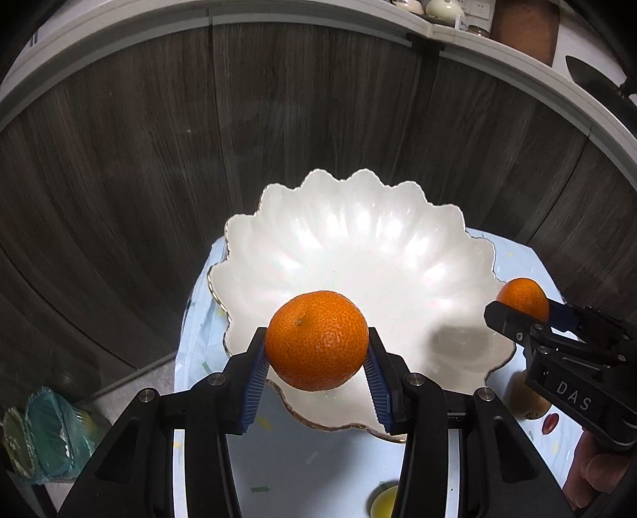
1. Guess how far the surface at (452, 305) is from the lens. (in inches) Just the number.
9.4
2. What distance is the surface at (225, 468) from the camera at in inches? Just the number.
1.6
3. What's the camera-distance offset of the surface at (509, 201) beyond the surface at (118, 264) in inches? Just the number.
2.5
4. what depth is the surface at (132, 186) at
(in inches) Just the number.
9.8
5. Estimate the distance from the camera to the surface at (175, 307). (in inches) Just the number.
17.9
